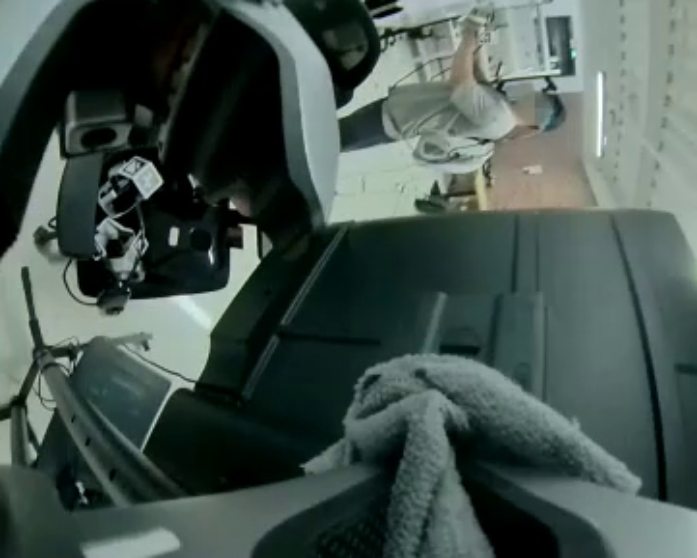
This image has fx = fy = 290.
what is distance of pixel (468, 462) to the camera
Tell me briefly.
Close to 3.2 in.
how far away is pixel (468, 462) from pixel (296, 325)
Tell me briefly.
The distance is about 14.4 in.
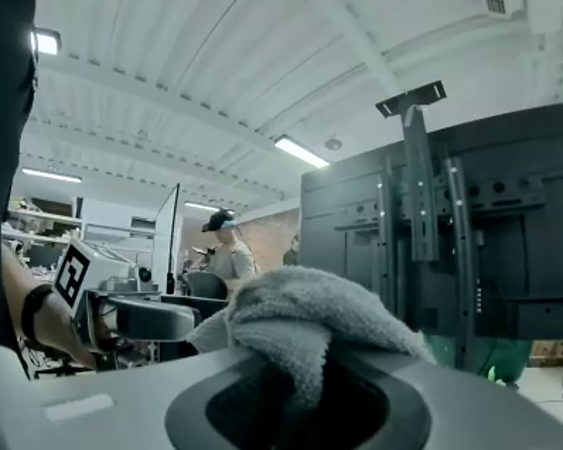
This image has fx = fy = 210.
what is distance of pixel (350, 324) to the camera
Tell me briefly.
Close to 3.3 in.
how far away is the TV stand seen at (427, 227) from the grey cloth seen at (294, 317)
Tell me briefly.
The distance is about 23.0 in.
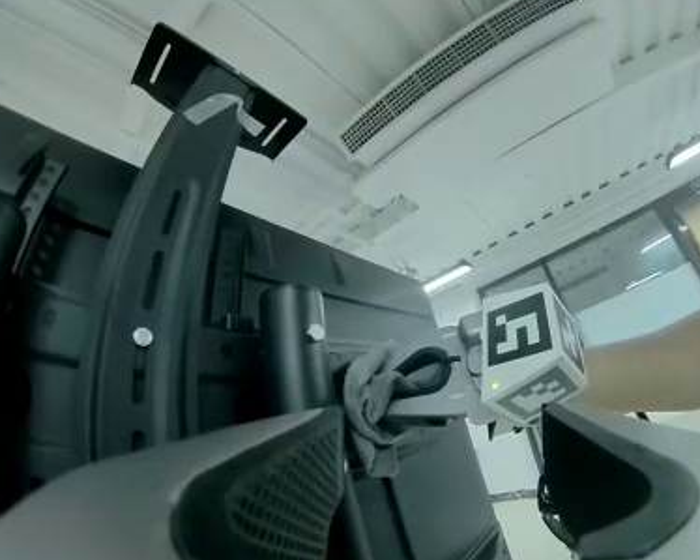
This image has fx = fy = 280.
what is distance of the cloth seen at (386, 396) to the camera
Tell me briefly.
Close to 9.6 in.
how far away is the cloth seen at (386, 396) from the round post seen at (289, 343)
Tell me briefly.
The distance is about 3.9 in.
